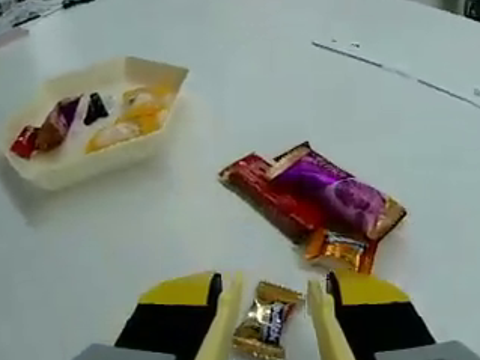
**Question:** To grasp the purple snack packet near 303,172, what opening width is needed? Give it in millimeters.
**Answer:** 27

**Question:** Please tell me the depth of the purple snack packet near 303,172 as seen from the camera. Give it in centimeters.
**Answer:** 20.0

